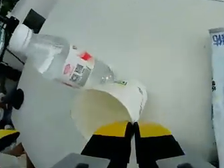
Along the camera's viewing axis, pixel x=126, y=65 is 10.2 inches out.
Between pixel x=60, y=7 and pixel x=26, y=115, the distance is 18.3 inches.
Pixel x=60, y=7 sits 20.6 inches from the camera.
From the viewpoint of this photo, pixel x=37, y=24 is 59.2 inches away.
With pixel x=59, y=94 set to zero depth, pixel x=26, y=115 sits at 3.8 inches.
